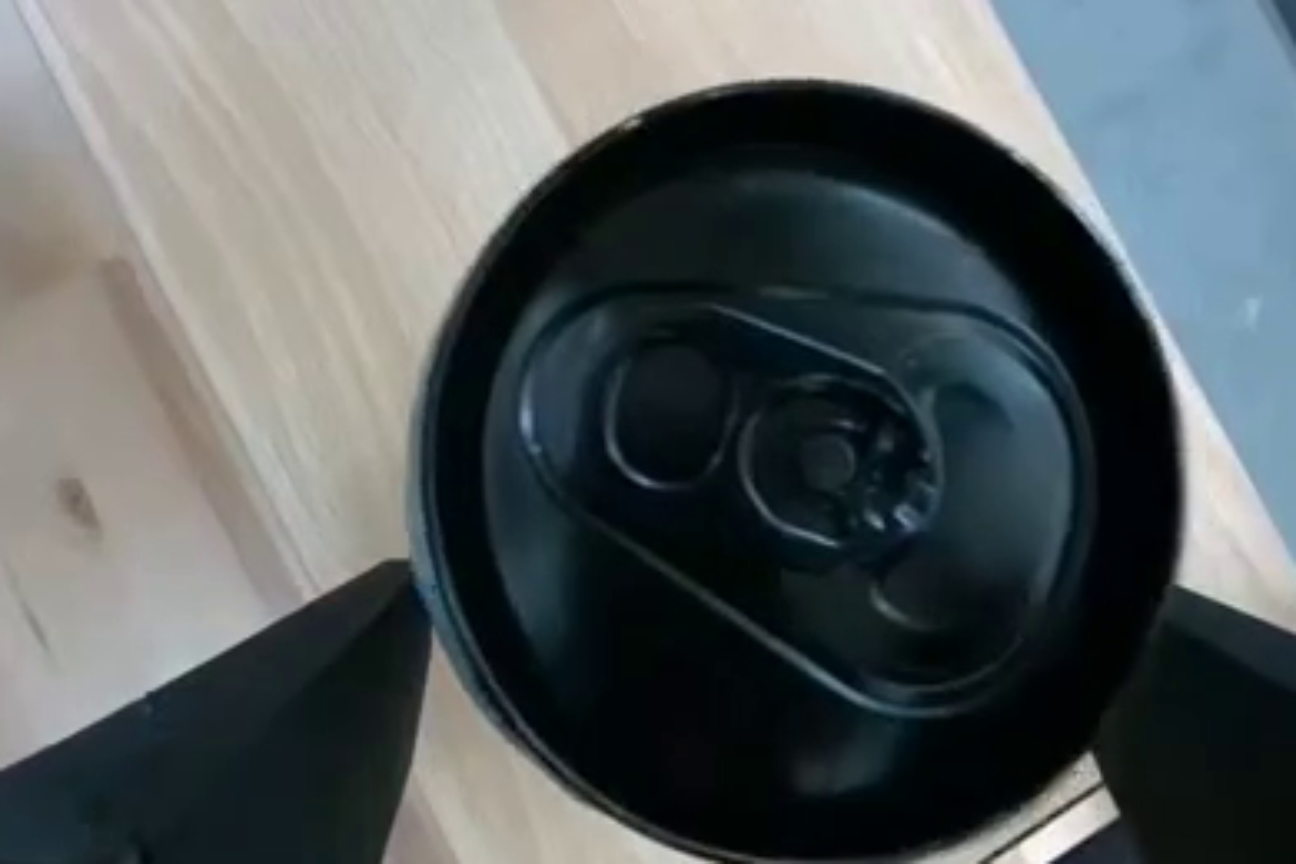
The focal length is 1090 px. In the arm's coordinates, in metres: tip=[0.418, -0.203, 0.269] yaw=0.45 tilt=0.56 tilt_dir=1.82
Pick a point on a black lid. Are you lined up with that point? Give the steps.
Black lid: pixel (792, 473)
Spot straight below the gripper: (773, 615)
Offset right in the picture ≈ -0.002 m
Offset up in the picture ≈ 0.012 m
Picture right, in the arm's axes = (cos(yaw), sin(yaw)) = (cos(0.45), sin(0.45)) = (0.900, 0.435)
Picture up, in the arm's axes = (-sin(yaw), cos(yaw)) = (-0.435, 0.900)
Move = offset right × picture right + offset up × picture up = -0.002 × (0.900, 0.435) + 0.012 × (-0.435, 0.900) = (-0.007, 0.010) m
New position = tip + move = (0.418, -0.203) + (-0.007, 0.010) = (0.411, -0.193) m
Length of the move = √((-0.007)² + 0.010²) = 0.012 m
Lined up (within 0.02 m)? 0.012 < 0.02, so yes
